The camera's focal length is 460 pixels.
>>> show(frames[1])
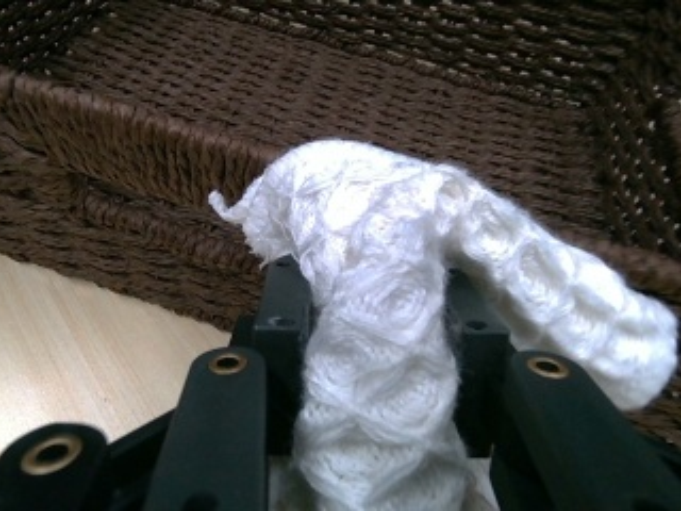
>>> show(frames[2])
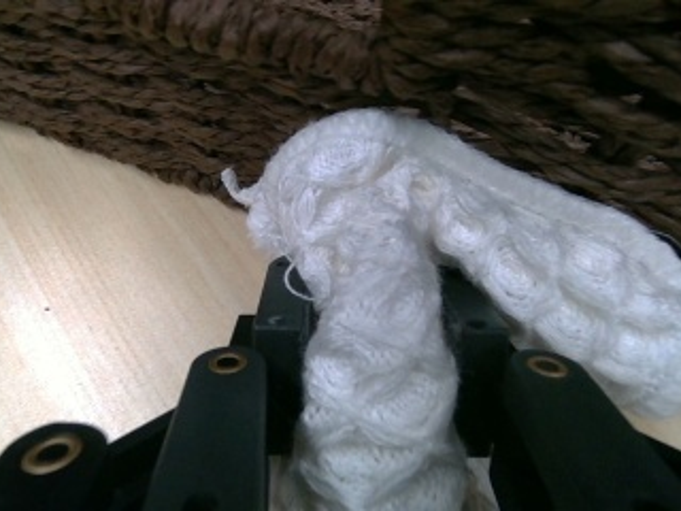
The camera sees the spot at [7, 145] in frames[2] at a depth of 13.7 cm.
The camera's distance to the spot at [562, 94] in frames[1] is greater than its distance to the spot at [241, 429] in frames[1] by 29.3 cm.
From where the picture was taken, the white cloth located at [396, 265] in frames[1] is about 7.5 cm away.
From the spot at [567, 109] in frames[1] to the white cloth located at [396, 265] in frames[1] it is 33.2 cm.
